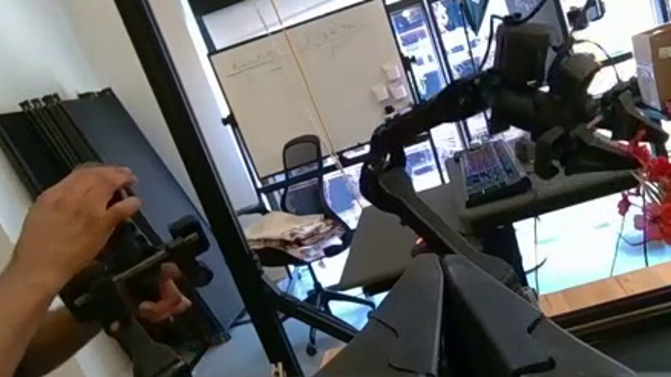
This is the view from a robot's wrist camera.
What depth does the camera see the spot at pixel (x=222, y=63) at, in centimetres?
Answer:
The depth is 339.3 cm.
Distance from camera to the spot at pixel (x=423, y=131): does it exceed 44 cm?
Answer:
yes
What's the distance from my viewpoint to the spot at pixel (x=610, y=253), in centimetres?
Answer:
Around 227.9 cm.
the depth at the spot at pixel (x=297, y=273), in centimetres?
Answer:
I'd say 299.3 cm.
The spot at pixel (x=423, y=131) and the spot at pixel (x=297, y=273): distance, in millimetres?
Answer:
It comes to 2361 mm.
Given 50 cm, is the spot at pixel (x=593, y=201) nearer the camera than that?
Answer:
no
